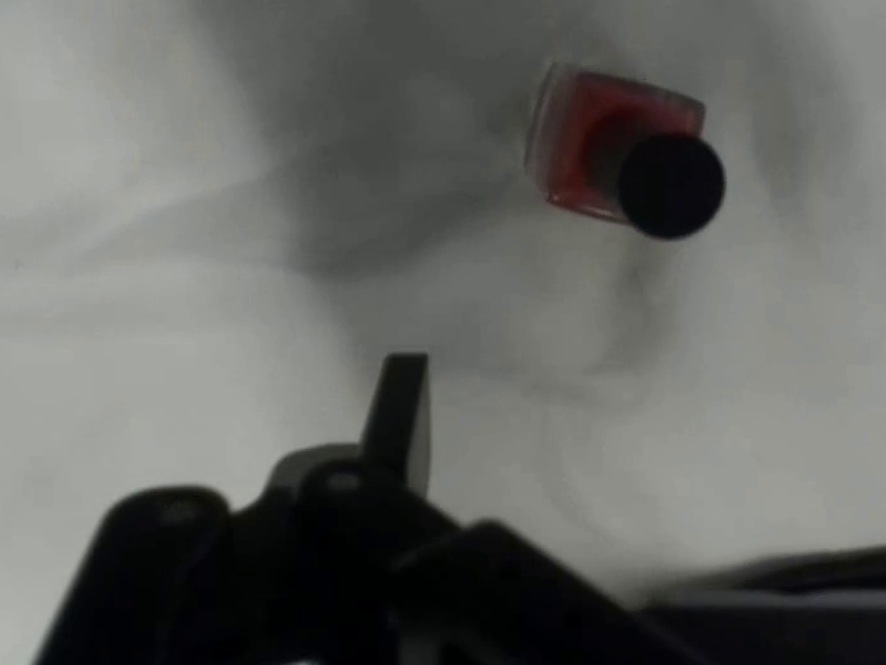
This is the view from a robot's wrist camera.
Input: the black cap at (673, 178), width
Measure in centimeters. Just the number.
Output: 1.7
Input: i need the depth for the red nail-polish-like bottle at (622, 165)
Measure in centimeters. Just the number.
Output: 14.8
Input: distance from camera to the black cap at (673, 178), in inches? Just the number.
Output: 5.8
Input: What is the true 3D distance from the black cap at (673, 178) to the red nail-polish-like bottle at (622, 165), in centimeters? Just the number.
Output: 0.8
